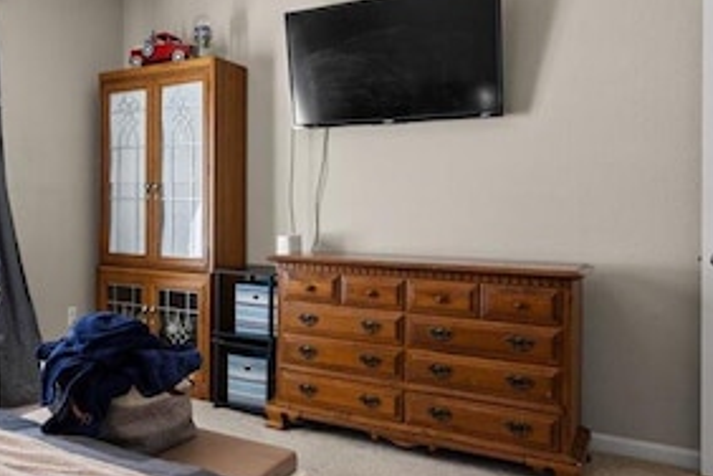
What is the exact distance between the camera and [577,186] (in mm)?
3486

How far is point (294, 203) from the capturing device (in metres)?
4.01

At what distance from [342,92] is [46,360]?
238 cm

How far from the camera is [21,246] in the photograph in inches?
143

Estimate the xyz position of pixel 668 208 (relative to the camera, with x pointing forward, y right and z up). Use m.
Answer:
(3.36, 1.32, 0.15)

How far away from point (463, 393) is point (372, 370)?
417 millimetres

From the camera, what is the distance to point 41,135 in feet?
12.3

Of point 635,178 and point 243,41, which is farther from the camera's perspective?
point 243,41

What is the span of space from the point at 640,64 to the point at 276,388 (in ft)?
7.69

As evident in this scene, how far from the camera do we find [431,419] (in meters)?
3.24

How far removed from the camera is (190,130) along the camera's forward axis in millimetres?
3856

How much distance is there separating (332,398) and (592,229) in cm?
148

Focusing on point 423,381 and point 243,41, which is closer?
point 423,381

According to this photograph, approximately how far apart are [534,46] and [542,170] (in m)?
0.62

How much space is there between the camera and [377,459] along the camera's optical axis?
10.5 ft

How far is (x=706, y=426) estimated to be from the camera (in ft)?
10.7

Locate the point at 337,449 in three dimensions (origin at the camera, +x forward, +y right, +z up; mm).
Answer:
(3291, -129, -1009)

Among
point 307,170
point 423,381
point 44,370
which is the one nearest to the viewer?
point 44,370

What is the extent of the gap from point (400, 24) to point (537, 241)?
1301 mm

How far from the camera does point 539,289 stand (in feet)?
10.00

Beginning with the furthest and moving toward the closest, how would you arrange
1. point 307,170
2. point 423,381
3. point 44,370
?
point 307,170 > point 423,381 > point 44,370

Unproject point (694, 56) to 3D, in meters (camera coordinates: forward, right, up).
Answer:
(3.29, 1.41, 0.81)
